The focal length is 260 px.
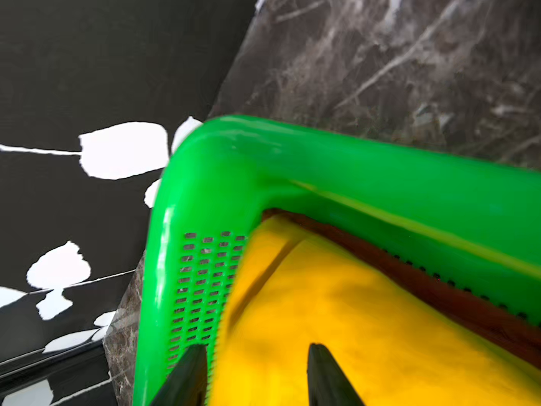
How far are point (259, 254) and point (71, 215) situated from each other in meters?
0.246

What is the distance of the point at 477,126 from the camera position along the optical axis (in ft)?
0.427

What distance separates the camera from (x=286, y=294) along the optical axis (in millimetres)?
169

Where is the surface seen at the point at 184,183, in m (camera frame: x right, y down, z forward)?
(-0.044, -0.009, 0.129)

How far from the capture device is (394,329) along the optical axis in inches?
5.29

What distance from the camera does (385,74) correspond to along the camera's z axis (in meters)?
0.154

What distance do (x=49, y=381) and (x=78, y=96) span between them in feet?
1.906

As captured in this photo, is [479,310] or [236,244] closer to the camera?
[479,310]

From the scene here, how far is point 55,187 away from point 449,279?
330 mm

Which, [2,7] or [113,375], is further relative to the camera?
[113,375]

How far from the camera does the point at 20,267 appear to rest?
29.2 centimetres

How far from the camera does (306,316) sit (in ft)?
0.528

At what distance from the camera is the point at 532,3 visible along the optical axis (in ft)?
0.383

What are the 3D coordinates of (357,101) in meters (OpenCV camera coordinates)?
(0.054, -0.059, 0.166)

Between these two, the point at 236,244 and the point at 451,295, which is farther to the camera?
the point at 236,244

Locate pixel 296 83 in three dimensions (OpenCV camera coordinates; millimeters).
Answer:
(19, -83, 194)

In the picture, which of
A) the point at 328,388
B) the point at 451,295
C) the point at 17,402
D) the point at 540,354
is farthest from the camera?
the point at 17,402

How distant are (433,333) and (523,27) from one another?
13.1 cm

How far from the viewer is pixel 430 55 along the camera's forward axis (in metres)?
0.141

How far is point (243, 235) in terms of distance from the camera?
0.596 ft

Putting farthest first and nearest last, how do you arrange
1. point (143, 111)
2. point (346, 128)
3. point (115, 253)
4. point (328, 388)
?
point (115, 253) > point (143, 111) > point (346, 128) > point (328, 388)

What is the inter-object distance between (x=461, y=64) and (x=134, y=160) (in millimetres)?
278

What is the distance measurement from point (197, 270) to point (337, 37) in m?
0.168
